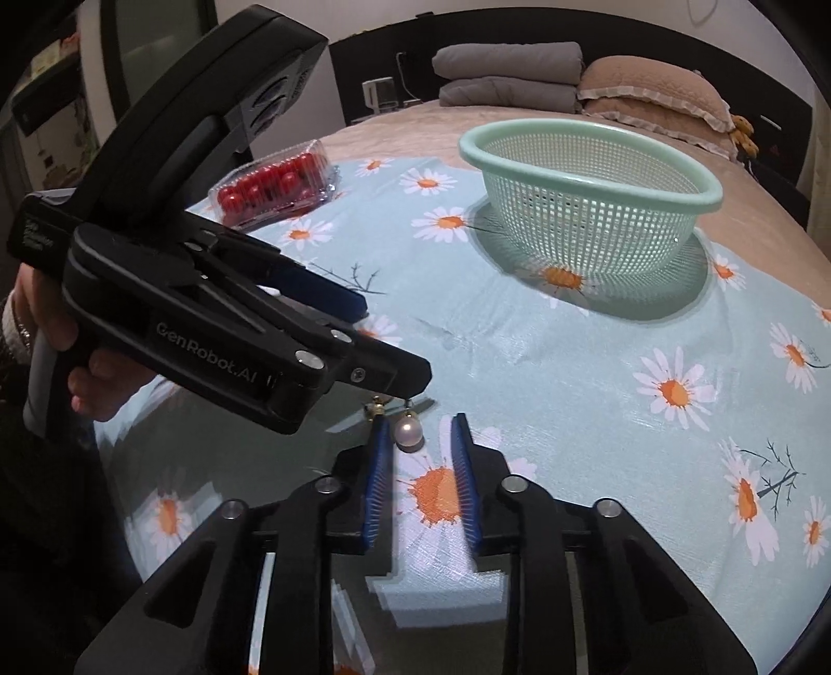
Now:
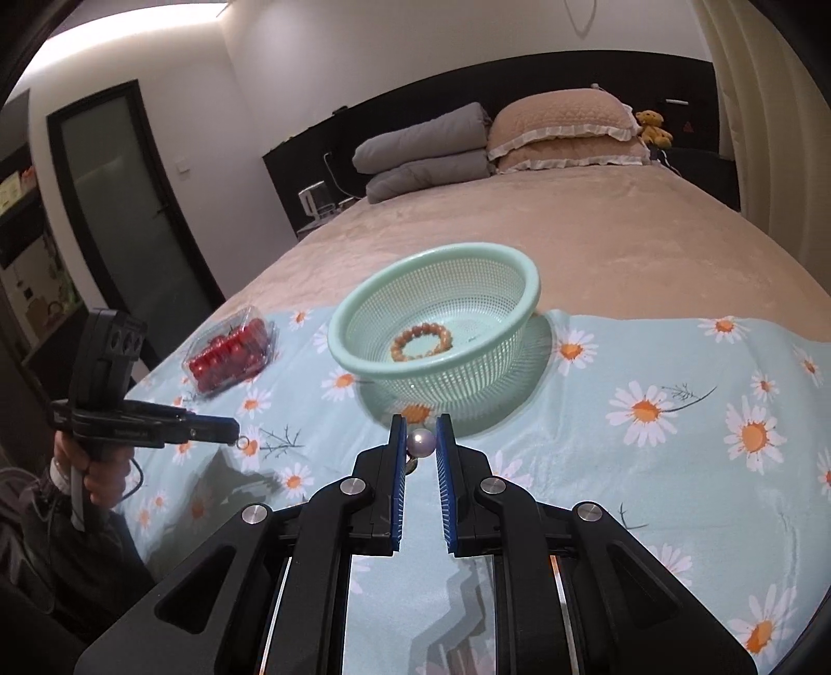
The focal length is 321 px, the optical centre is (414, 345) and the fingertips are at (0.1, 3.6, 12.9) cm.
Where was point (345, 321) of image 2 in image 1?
[483, 140]
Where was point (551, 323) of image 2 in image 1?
[699, 238]
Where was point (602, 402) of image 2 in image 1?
[764, 330]
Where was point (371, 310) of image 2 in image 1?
[510, 150]
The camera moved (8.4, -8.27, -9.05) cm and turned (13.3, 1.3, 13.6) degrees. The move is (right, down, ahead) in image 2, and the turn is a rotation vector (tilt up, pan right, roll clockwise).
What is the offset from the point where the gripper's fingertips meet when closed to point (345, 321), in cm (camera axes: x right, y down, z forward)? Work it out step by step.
In image 1: (483, 140)
Lens distortion: too large to triangulate
Depth ≈ 32.8 cm
Right of the camera ≈ -7.2 cm
Down from the camera ≈ -2.6 cm
Offset = (right, down, depth) - fingertips = (-7.2, -2.6, 32.8) - (0.1, 3.6, 12.9) = (-7.3, -6.2, 19.9) cm
Between the fingers? no
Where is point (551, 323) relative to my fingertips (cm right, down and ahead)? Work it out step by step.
In image 1: (699, 238)
Lens distortion: too large to triangulate
Depth ≈ 30.5 cm
Right of the camera ≈ 14.0 cm
Down from the camera ≈ -2.3 cm
Offset = (right, down, depth) - fingertips = (14.0, -2.3, 30.5) - (0.1, 3.6, 12.9) = (13.9, -5.9, 17.6) cm
Between the fingers? no
